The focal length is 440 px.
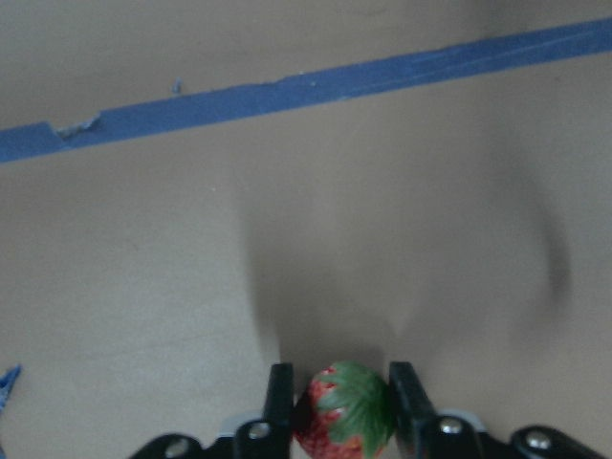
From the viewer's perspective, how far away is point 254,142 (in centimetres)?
14.2

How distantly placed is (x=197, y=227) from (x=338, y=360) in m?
0.07

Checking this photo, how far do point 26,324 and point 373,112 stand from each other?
0.14 meters

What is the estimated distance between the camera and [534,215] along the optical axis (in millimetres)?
148

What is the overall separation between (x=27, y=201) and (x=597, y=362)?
204mm

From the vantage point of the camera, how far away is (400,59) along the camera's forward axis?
13.8 centimetres

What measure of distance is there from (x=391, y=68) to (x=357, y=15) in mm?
19

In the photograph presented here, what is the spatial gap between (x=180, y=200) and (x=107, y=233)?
27 millimetres

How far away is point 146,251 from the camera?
0.15 m

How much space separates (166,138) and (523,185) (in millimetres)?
117

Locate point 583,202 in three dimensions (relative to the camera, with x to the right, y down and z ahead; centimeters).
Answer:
(9.2, -1.0, 14.7)

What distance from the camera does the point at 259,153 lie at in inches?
5.60

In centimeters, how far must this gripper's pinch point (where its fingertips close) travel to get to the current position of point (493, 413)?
5.7

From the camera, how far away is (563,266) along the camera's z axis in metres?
0.15

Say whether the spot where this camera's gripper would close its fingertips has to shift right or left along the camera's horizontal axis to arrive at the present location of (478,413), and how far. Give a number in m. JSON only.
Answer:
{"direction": "right", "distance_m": 0.050}

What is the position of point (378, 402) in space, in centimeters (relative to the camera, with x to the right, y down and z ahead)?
(2.2, 5.4, 14.0)

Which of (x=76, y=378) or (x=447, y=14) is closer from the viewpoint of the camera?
(x=447, y=14)

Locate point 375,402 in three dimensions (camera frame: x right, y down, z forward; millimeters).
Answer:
(21, 54, 139)

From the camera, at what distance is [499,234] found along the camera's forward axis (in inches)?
5.87

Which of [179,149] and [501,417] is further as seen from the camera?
[501,417]

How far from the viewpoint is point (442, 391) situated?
160mm

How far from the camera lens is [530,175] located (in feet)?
0.48

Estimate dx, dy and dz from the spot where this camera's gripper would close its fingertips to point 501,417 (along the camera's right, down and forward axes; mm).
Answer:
(59, 10, 2)
